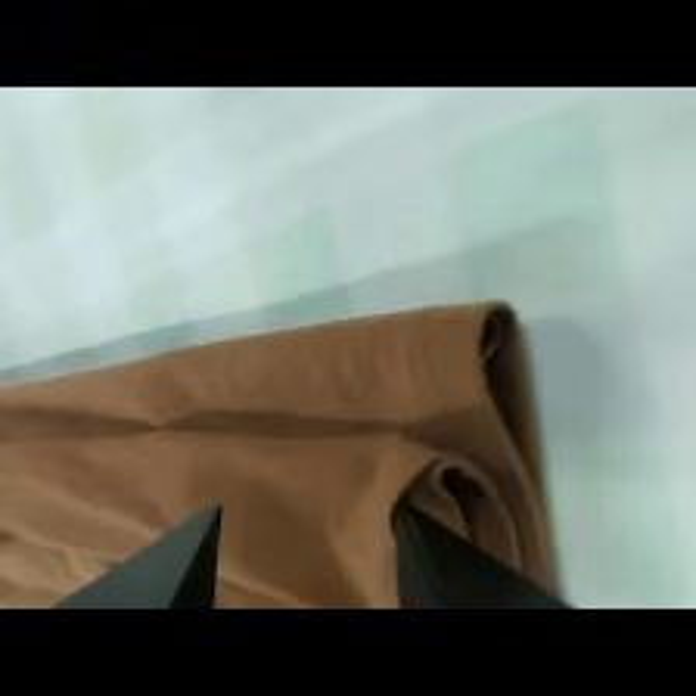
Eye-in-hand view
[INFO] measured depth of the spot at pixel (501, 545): 19.0 cm
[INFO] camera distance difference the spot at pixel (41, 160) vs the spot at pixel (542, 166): 15.3 cm
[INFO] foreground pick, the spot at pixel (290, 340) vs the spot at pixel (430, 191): The spot at pixel (430, 191)
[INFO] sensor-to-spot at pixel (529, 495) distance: 18.4 cm
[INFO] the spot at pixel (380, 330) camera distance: 20.3 cm
